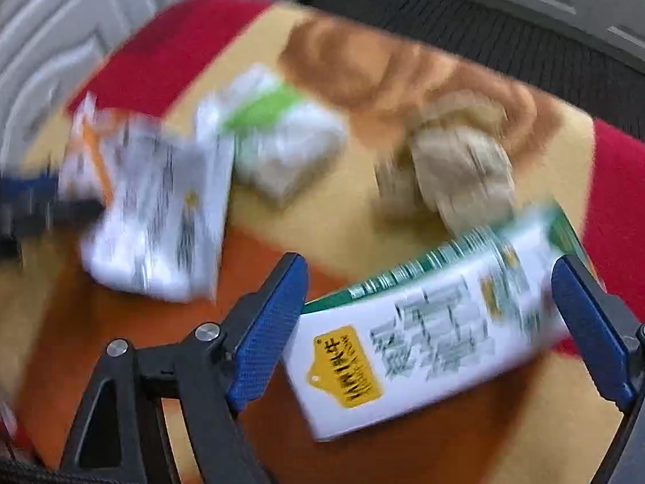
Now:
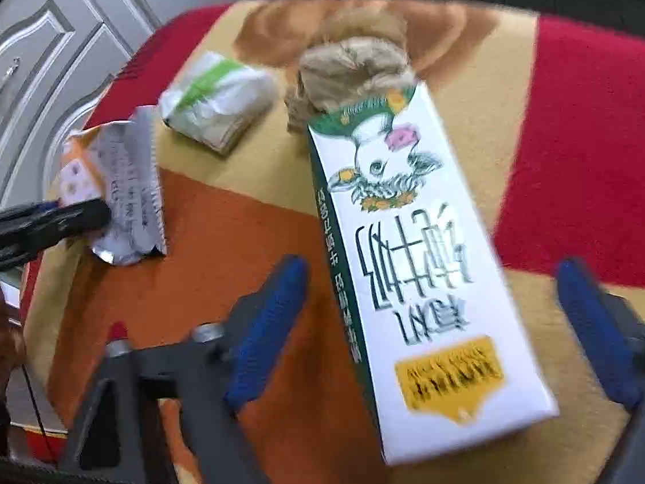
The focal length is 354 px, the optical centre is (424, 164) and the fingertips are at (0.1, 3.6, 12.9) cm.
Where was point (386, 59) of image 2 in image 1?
[499, 165]
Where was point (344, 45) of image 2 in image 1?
[461, 138]
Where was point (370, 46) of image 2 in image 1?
[486, 146]
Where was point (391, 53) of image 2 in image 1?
[501, 156]
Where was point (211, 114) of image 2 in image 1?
[269, 155]
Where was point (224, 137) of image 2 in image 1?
[286, 189]
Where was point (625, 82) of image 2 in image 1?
out of view
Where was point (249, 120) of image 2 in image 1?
[314, 174]
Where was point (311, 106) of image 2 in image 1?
[419, 198]
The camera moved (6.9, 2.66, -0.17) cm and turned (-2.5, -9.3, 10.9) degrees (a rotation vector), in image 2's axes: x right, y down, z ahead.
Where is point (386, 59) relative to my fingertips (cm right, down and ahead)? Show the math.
In image 1: (499, 165)
Lens distortion: small
With the camera's turn undone = (499, 165) rotated by (2.5, 9.3, -10.9) degrees = (559, 129)
Parallax in x = 559 - 386 = 173 px
Pixels from centre = 559 - 424 = 135 px
Depth = (focal length × move right - pixels from centre × move ahead) / parallax = (354 × 6.9 - 135 × (-0.17)) / 173 = (2442.6 - (-22.95)) / 173 = 2465.55 / 173 = 14.3 cm
Right of the camera = (x - centre x) × depth / focal length = (386 - 424) × 14.3 / 354 = -1.5 cm
Down from the camera = (y - centre y) × depth / focal length = (59 - 164) × 14.3 / 354 = -4.2 cm
From the fingertips = (right, down, depth) - fingertips = (-1.5, -4.2, 14.3) - (0.1, 3.6, 12.9) = (-1.6, -7.8, 1.4) cm
Would closing now pinch that exact spot? no
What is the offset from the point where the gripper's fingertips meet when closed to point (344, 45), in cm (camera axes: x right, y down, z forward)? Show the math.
In image 1: (461, 138)
Lens distortion: small
With the camera's turn undone = (461, 138) rotated by (2.5, 9.3, -10.9) degrees = (513, 109)
Parallax in x = 513 - 344 = 169 px
Pixels from centre = 513 - 424 = 89 px
Depth = (focal length × move right - pixels from centre × move ahead) / parallax = (354 × 6.9 - 89 × (-0.17)) / 169 = (2442.6 - (-15.13)) / 169 = 2457.73 / 169 = 14.5 cm
Right of the camera ≈ -3.5 cm
Down from the camera ≈ -5.2 cm
From the fingertips = (right, down, depth) - fingertips = (-3.5, -5.2, 14.5) - (0.1, 3.6, 12.9) = (-3.6, -8.8, 1.6) cm
Would closing now pinch that exact spot? no
